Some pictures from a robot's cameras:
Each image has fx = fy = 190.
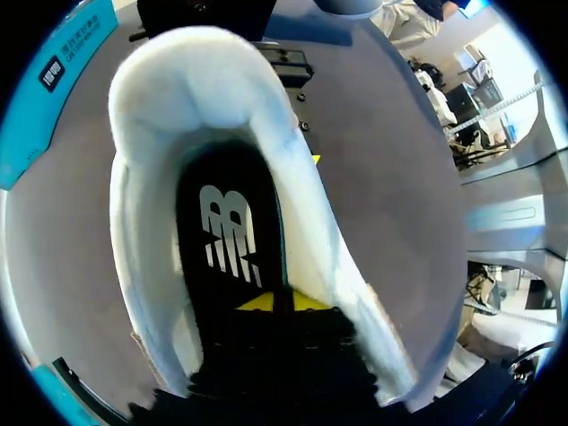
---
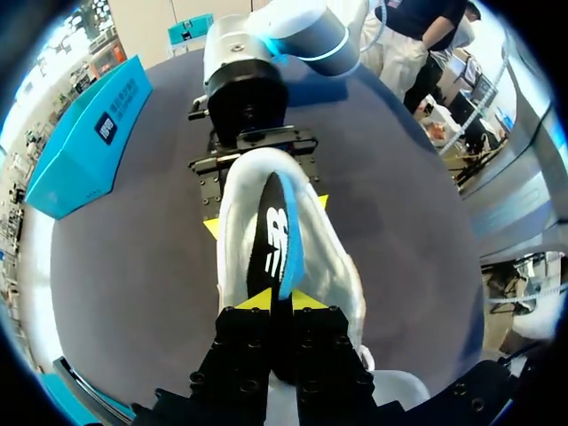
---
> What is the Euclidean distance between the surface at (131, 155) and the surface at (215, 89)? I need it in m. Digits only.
0.288
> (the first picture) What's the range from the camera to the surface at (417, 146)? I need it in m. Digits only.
0.196
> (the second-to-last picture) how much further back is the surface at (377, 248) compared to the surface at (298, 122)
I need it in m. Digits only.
0.063
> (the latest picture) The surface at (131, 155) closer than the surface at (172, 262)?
No
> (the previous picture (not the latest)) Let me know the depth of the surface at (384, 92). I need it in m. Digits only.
0.198
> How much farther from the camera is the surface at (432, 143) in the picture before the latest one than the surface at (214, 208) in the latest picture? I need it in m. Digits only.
0.047
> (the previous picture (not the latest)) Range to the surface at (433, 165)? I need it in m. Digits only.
0.201
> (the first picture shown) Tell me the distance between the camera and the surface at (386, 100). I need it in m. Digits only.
0.195
